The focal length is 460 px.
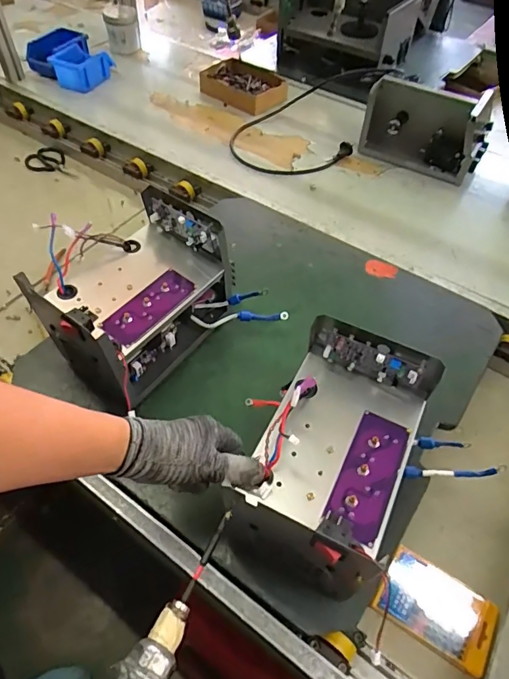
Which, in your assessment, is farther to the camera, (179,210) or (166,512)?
(179,210)

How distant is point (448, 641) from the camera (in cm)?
57.2

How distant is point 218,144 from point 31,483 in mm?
985

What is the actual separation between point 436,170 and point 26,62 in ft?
3.889

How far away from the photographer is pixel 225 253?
66.7 centimetres

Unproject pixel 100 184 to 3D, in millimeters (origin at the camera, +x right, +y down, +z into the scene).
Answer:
(-387, -388, 1155)

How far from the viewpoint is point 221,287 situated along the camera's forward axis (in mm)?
715

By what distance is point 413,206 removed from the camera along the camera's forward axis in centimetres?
100.9

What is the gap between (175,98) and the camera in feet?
4.254

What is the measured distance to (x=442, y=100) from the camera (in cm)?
102.9

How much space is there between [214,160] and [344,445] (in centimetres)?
84.4

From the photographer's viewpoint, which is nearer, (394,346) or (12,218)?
(394,346)

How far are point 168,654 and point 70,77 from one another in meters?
1.393

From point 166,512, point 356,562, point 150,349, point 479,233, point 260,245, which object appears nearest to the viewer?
point 356,562

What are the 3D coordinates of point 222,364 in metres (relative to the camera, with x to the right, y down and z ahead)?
(-0.050, 0.038, 0.716)

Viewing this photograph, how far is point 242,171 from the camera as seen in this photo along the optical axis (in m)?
1.078

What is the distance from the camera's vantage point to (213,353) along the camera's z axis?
728 mm

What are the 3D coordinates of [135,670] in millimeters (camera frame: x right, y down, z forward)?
(-90, 250, 348)

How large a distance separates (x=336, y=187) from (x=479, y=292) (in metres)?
0.394

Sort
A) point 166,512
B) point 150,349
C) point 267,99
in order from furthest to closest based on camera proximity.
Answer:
point 267,99 → point 150,349 → point 166,512

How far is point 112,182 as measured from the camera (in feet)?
3.730

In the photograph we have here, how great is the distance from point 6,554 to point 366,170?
1337mm

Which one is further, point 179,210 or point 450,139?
point 450,139
